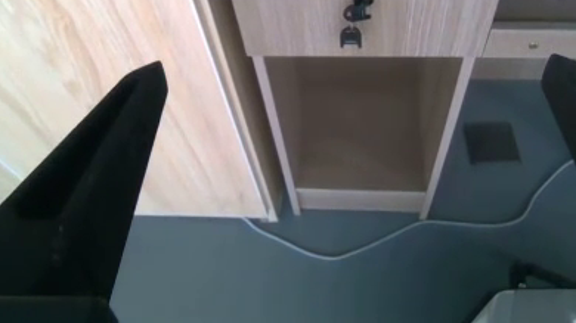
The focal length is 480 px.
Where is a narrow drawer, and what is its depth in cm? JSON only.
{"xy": [423, 25], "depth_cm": 57.0}
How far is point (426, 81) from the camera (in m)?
0.960
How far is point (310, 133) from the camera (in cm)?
105.8
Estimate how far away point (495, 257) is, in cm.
101.0
